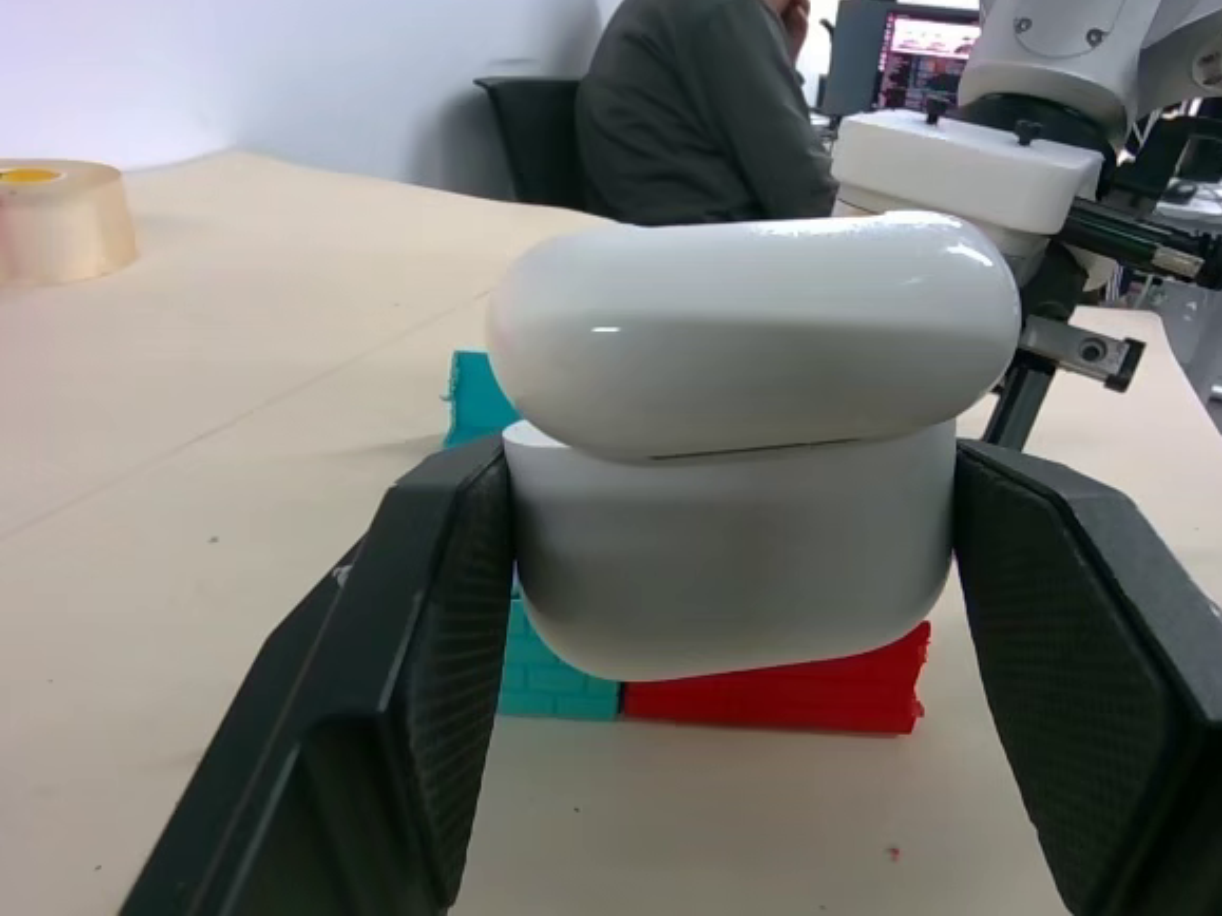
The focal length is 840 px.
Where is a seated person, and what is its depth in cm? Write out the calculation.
Pixel: (697, 104)
Edges: (590, 69), (795, 58)
Apparent size = √((795 - 590)² + (69 - 58)²) = 205 px
Physical size ≈ 25.3 cm
Distance = focal length × physical size / apparent size = 840 × 25.3 / 205 = 103.7 cm
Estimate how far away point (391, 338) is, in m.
0.43
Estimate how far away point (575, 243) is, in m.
0.08
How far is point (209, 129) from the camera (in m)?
0.75
